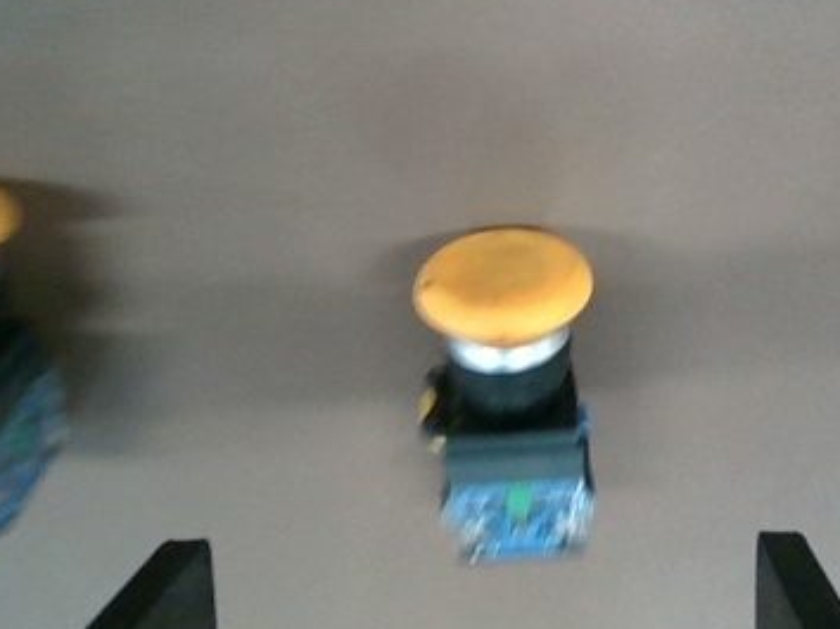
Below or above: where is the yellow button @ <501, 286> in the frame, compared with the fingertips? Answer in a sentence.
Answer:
The yellow button @ <501, 286> appears above the fingertips in the frame.
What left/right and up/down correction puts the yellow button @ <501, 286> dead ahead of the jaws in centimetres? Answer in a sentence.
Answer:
Translate 0.0 cm right and 4.2 cm up.
